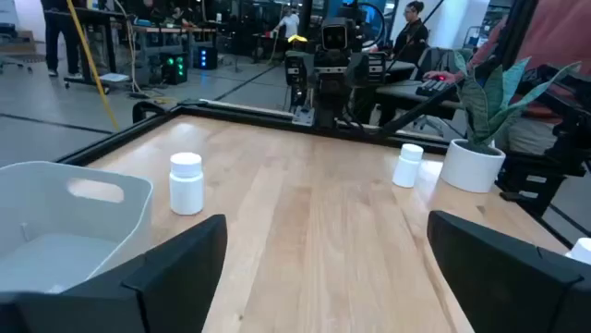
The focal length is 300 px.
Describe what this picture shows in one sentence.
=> A wooden table in a workshop-like room holds white bottles, a pale plastic bin and a plant in a white pot, with dark gripper fingers in the foreground and people and equipment in the background.
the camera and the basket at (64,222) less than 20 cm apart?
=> no
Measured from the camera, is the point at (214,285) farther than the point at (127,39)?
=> no
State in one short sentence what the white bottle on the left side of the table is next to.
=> The white bottle on the left is next to a light-coloured plastic bin.
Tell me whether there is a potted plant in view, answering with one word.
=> Yes
